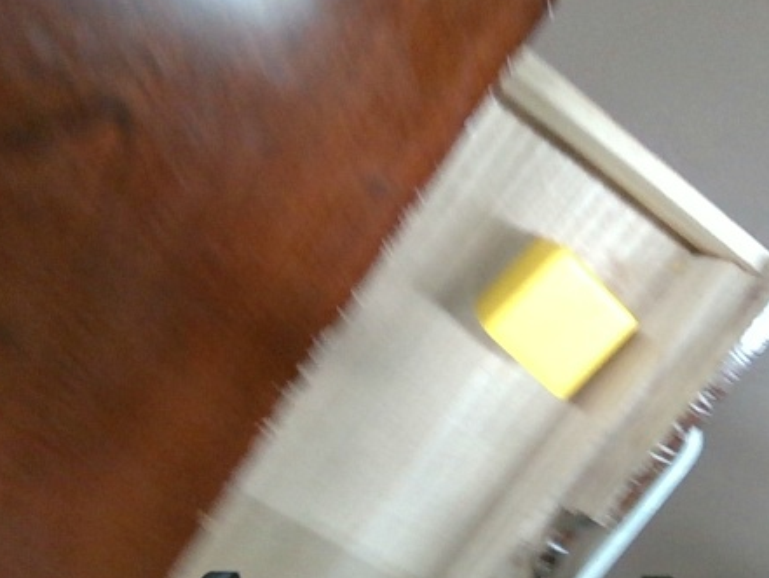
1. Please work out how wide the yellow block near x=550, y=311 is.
I'd estimate 6.1 centimetres.
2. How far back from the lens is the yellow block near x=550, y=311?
About 29.4 centimetres.
